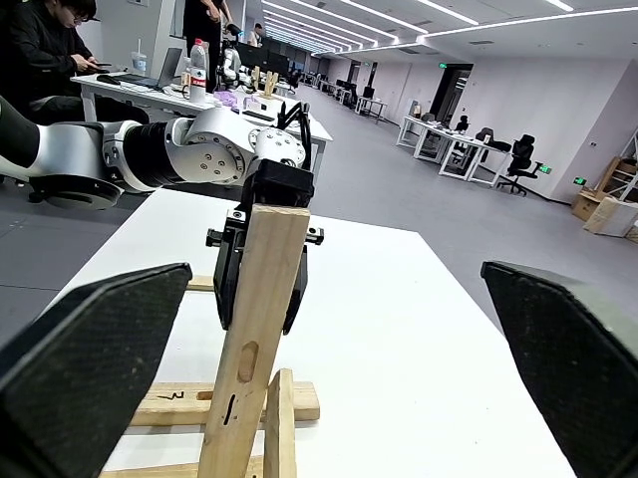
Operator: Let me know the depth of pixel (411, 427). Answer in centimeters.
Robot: Approx. 36.0 centimeters
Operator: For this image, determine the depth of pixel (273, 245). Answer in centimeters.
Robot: Approx. 19.0 centimeters
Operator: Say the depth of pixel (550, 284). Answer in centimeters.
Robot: Approx. 6.7 centimeters
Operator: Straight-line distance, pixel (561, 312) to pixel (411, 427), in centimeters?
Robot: Approx. 35.8 centimeters
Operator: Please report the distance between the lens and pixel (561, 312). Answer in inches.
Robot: Approx. 2.5 inches
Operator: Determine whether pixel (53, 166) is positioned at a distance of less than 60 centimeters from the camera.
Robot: Yes
